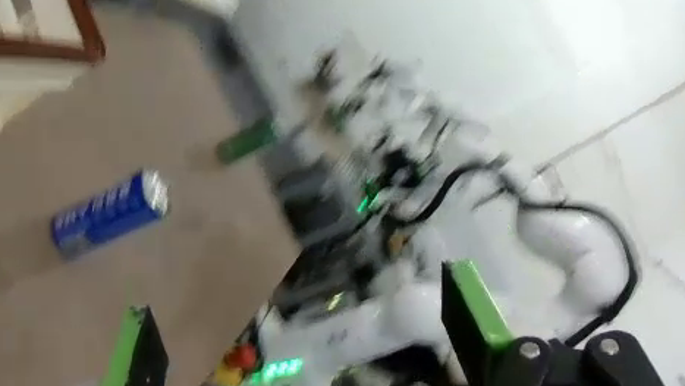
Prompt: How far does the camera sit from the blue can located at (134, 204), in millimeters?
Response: 498 millimeters.

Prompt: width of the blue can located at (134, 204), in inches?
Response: 1.8 inches.

